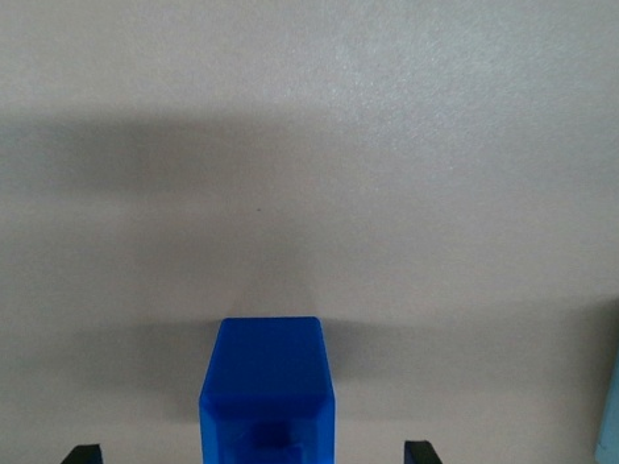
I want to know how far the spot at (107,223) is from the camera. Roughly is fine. About 218 mm.
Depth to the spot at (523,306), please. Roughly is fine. About 236 mm.
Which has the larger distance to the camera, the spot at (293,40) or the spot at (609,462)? The spot at (609,462).
